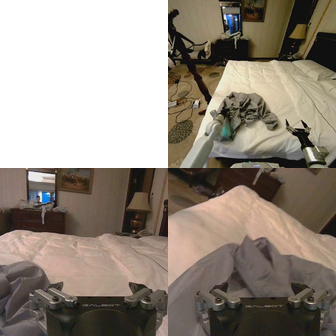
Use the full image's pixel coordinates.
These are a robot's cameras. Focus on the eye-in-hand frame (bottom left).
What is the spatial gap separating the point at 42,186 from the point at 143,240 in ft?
9.313

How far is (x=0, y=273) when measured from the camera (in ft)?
1.451

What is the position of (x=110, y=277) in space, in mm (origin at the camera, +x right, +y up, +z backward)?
(130, -126, -673)

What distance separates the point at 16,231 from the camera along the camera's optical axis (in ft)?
5.400

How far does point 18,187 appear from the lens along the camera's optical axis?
3404 mm

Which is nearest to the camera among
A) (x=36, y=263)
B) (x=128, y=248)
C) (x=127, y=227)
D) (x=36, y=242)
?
(x=36, y=263)

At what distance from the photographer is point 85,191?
355.2 cm

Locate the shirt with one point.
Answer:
(7, 287)

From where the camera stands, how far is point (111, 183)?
356.1cm

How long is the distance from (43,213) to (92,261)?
101.66 inches

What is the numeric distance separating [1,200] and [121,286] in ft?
12.743

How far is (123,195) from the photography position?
12.015ft

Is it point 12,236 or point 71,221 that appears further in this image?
point 71,221

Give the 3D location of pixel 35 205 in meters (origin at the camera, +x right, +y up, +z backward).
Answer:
(-1.105, 1.053, -3.146)

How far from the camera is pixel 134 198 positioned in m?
2.394

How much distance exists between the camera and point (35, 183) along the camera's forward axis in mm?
3364

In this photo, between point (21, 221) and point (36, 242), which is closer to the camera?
point (36, 242)

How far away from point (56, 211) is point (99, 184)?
1390 millimetres
